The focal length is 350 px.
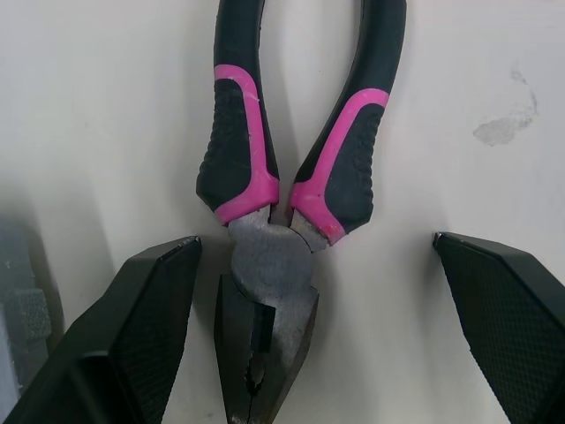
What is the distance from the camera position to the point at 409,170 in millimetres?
106

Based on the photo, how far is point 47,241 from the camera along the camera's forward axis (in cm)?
10.0

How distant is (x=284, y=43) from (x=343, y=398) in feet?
0.357

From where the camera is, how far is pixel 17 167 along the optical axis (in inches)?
4.10

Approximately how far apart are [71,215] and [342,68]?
0.094 meters

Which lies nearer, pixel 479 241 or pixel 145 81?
pixel 479 241

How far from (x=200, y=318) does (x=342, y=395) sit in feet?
0.149

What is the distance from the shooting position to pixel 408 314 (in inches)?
3.94

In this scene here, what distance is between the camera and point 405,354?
0.099m

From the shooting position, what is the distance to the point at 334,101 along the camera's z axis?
107 millimetres

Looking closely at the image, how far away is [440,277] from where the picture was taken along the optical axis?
102mm

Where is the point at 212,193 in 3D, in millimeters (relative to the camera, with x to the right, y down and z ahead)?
(-18, -5, 86)

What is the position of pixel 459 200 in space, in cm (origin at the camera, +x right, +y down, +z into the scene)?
(5.4, -0.4, 10.5)

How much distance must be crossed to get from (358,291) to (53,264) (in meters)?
0.089

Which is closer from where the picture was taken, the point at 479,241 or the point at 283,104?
the point at 479,241

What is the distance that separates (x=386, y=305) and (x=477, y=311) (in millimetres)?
26

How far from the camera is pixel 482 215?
0.343 ft

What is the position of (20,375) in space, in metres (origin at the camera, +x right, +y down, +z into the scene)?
(-0.061, 0.037, 0.079)

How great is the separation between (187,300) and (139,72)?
7.5 centimetres

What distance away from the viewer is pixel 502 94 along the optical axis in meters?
0.111
